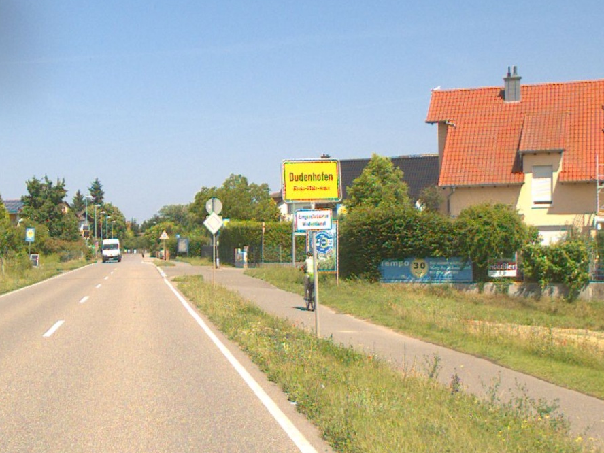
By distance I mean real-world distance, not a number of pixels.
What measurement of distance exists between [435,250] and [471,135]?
537 inches

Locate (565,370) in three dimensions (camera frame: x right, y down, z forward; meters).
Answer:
(4.10, 2.15, 17.74)

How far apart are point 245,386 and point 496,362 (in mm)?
8224

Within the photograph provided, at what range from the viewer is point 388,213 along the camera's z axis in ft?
156

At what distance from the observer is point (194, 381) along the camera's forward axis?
1287 cm

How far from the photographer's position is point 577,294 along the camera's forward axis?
44723 mm

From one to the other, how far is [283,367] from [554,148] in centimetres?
4426

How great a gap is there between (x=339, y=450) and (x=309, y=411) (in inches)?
77.4

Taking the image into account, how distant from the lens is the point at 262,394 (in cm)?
1182

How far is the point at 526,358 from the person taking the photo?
19860 millimetres

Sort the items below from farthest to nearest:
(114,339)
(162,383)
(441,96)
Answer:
(441,96) > (114,339) > (162,383)

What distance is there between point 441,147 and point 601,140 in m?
8.58

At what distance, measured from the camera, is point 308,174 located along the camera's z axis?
17.7 m

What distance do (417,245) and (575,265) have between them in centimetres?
629

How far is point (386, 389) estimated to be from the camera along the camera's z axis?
1214 cm

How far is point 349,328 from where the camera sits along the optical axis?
2771 centimetres

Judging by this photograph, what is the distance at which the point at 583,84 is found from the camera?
199 feet

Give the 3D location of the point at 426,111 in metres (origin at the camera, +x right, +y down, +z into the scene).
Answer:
(6.76, -6.01, 61.48)

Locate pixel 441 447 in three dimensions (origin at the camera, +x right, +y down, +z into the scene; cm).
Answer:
(96, 147, 778)

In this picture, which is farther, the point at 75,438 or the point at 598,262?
the point at 598,262

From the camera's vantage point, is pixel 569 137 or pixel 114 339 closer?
pixel 114 339

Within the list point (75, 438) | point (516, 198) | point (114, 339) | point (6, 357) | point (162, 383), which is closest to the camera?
point (75, 438)

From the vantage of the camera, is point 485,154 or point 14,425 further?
point 485,154
